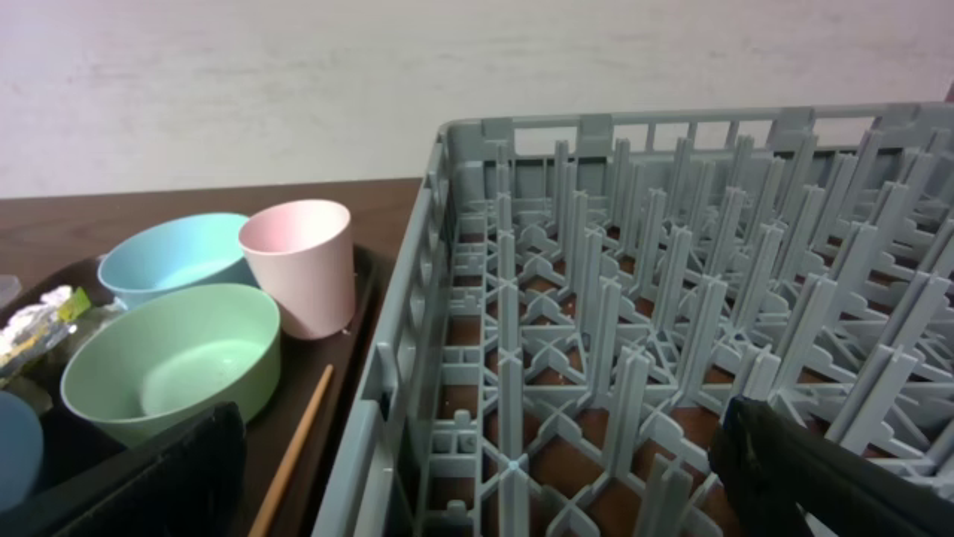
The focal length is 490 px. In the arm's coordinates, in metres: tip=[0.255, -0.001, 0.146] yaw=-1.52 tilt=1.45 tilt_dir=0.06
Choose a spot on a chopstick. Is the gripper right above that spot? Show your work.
Chopstick: at (294, 448)
Going straight down, the gripper lands: below the picture
Error right in the picture ≈ -0.113 m
Error up in the picture ≈ 0.115 m
Picture right, in the arm's axes = (cos(yaw), sin(yaw)) = (cos(-1.52), sin(-1.52)) = (0.051, -0.999)
Picture up, in the arm's axes = (-sin(yaw), cos(yaw)) = (0.999, 0.051)
Move = error right · picture right + error up · picture up = -0.113 · (0.051, -0.999) + 0.115 · (0.999, 0.051) = (0.109, 0.119) m
Goal = tip + move = (0.255, -0.001) + (0.109, 0.119) = (0.364, 0.118) m
Distance to move = √(0.109² + 0.119²) = 0.161 m
Lined up (within 0.02 m)? 0.161 ≥ 0.02, so no
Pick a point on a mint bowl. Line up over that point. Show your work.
Mint bowl: at (170, 366)
Going straight down, the gripper lands: below the picture
Error right in the picture ≈ -0.220 m
Error up in the picture ≈ 0.181 m
Picture right, in the arm's axes = (cos(yaw), sin(yaw)) = (cos(-1.52), sin(-1.52)) = (0.051, -0.999)
Picture up, in the arm's axes = (-sin(yaw), cos(yaw)) = (0.999, 0.051)
Move = error right · picture right + error up · picture up = -0.220 · (0.051, -0.999) + 0.181 · (0.999, 0.051) = (0.170, 0.229) m
Goal = tip + move = (0.255, -0.001) + (0.170, 0.229) = (0.425, 0.228) m
Distance to move = √(0.170² + 0.229²) = 0.285 m
Lined up before the move (within 0.02 m)? 0.285 ≥ 0.02, so no
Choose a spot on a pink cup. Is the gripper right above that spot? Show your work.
Pink cup: at (303, 267)
Going straight down, the gripper lands: below the picture
Error right in the picture ≈ -0.115 m
Error up in the picture ≈ 0.199 m
Picture right, in the arm's axes = (cos(yaw), sin(yaw)) = (cos(-1.52), sin(-1.52)) = (0.051, -0.999)
Picture up, in the arm's axes = (-sin(yaw), cos(yaw)) = (0.999, 0.051)
Move = error right · picture right + error up · picture up = -0.115 · (0.051, -0.999) + 0.199 · (0.999, 0.051) = (0.193, 0.125) m
Goal = tip + move = (0.255, -0.001) + (0.193, 0.125) = (0.448, 0.124) m
Distance to move = √(0.193² + 0.125²) = 0.230 m
Lined up (within 0.02 m)? 0.230 ≥ 0.02, so no
